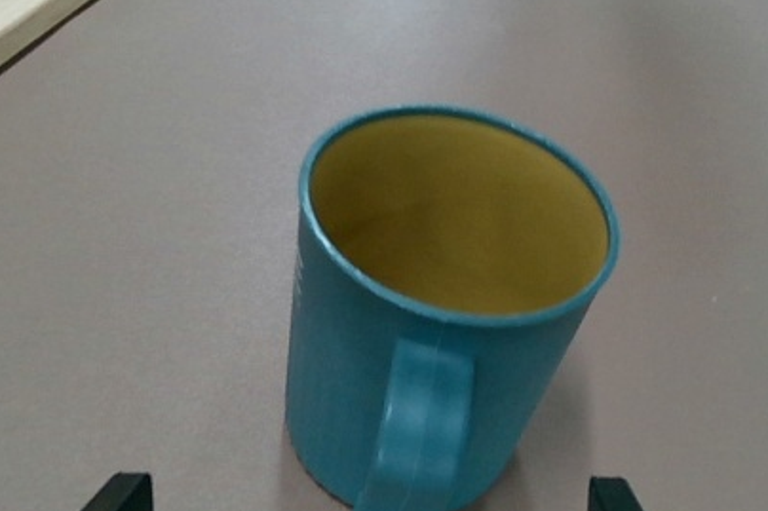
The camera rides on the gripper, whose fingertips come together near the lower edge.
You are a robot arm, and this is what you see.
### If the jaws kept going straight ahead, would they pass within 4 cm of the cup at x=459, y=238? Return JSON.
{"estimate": false}

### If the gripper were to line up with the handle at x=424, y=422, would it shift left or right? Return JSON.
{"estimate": "right"}

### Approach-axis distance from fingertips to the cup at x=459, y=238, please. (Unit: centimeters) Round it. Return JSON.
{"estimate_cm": 7}

